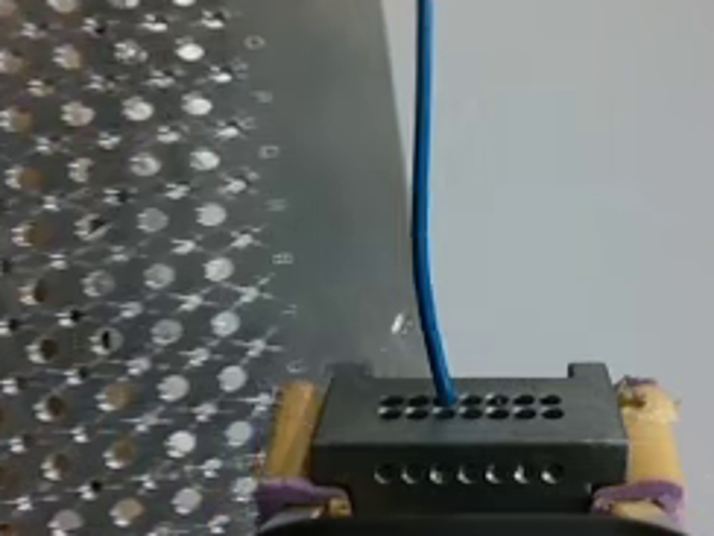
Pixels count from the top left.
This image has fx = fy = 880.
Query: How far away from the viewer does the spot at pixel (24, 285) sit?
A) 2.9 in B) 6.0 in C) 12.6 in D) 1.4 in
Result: C
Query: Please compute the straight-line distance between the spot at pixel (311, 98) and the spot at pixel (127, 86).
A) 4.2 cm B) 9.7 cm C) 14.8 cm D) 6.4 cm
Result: D
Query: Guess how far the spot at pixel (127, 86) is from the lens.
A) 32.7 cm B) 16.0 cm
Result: A
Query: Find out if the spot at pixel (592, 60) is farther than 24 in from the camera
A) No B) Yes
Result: A
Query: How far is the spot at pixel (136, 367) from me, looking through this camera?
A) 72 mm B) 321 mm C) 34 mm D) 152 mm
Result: B
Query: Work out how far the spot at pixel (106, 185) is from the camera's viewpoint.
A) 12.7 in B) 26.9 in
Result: A
